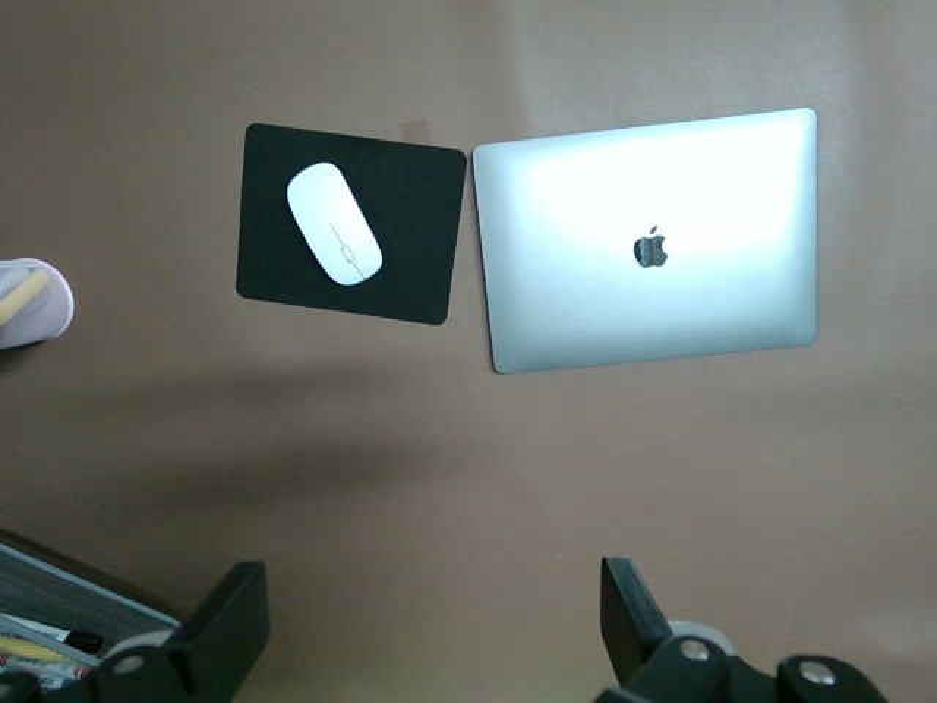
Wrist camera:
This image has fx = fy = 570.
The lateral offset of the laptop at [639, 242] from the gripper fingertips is 16.2cm right.
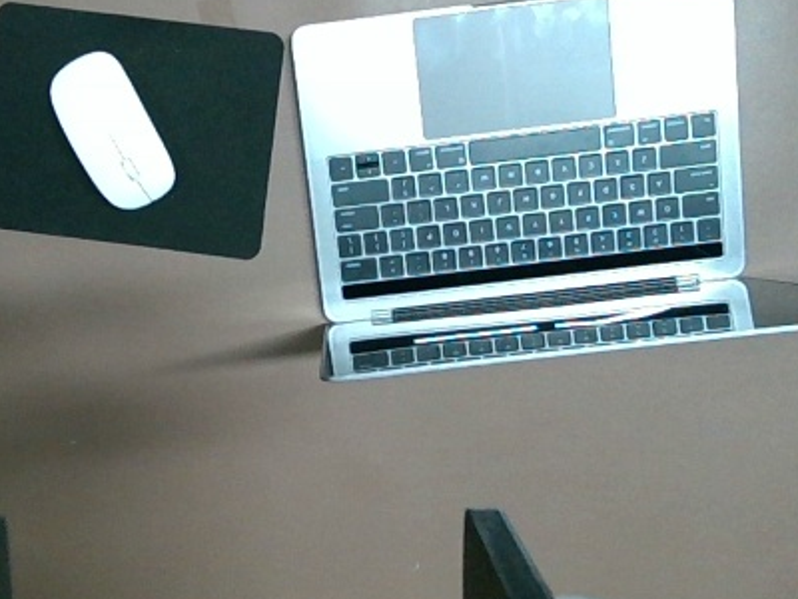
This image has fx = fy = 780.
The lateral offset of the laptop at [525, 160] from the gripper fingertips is 17.6cm right.
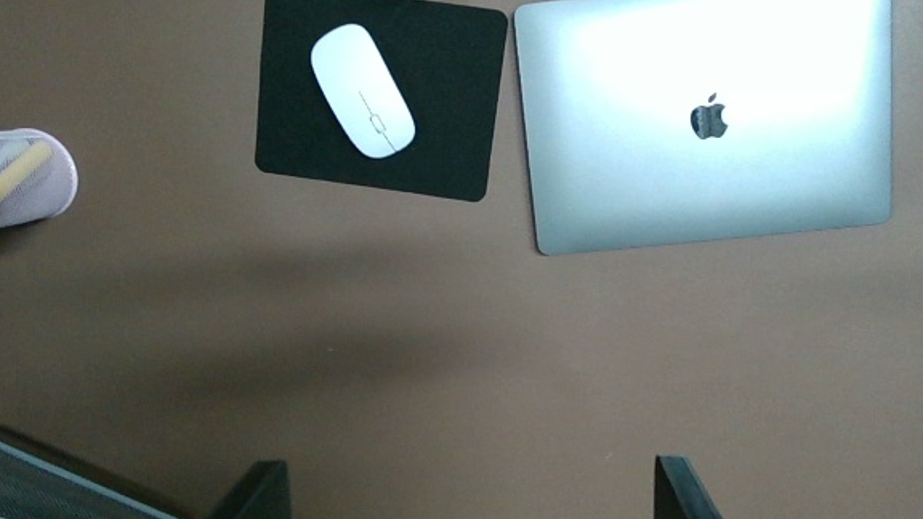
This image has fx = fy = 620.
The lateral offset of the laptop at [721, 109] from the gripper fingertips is 18.3cm right.
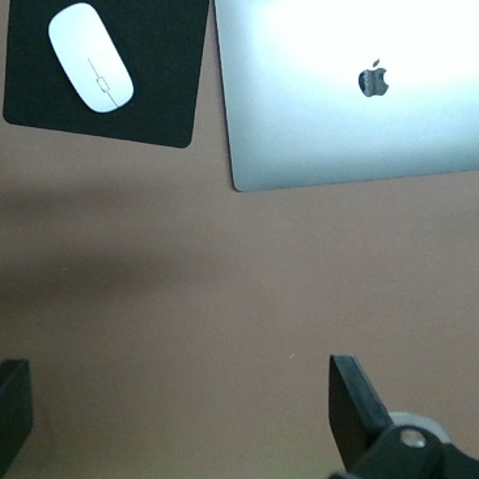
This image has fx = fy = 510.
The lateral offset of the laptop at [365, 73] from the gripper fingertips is 16.4cm right.
